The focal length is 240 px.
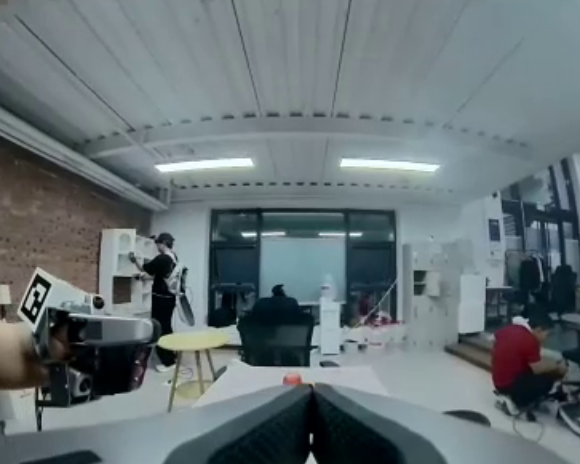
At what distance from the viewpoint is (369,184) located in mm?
4237

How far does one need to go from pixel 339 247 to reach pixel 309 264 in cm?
66.5

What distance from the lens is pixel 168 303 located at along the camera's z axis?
2.733 meters

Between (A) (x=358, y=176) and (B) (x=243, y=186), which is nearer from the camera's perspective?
(A) (x=358, y=176)

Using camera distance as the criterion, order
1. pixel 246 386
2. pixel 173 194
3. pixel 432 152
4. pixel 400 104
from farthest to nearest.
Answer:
pixel 173 194
pixel 432 152
pixel 400 104
pixel 246 386

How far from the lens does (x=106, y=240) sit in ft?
10.229

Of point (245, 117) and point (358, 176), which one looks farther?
point (358, 176)

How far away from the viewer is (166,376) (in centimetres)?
253.8

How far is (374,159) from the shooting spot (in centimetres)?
261.1

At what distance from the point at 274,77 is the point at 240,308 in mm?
3704

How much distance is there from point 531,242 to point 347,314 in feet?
15.102

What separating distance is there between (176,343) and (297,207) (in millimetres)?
3340

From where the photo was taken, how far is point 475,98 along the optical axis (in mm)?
1864

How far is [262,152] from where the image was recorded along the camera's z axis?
330.3 cm

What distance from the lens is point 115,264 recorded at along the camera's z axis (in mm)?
3058

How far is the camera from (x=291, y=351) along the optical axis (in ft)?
4.879

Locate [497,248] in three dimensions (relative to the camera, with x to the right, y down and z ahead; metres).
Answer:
(4.231, 0.214, 3.939)

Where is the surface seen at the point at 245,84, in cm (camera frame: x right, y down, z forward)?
(-41.6, -134.6, 206.8)

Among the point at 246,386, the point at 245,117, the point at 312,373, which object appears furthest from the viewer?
the point at 245,117

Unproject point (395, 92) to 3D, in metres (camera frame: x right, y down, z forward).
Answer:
(0.950, -1.337, 2.023)

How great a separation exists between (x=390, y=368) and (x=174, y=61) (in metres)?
4.082

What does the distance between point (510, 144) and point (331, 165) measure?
249.2 cm

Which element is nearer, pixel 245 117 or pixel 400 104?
pixel 400 104
